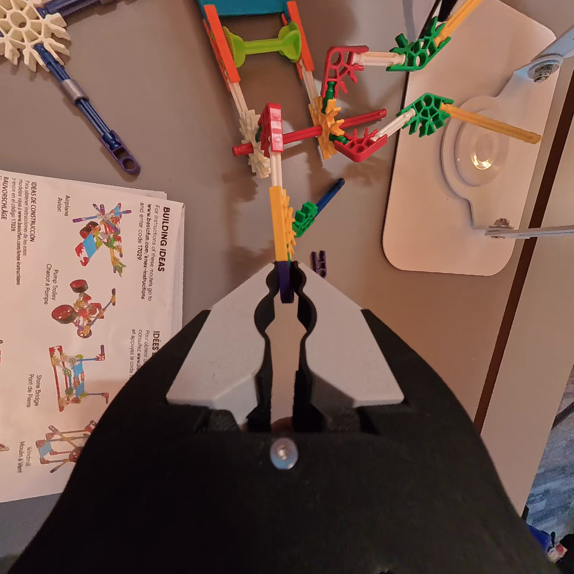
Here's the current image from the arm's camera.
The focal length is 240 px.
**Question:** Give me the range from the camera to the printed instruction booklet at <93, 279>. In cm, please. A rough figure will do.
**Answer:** The printed instruction booklet at <93, 279> sits about 14 cm away.

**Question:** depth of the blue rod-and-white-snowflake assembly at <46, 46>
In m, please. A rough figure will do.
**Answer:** Roughly 0.13 m.

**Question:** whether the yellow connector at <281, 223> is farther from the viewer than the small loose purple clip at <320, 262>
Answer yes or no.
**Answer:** no

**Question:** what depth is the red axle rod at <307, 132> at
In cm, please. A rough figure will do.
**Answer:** Around 16 cm.

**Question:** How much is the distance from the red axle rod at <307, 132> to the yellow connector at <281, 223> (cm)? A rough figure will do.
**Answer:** Looks like 8 cm.

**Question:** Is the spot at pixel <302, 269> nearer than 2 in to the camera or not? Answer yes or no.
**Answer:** no

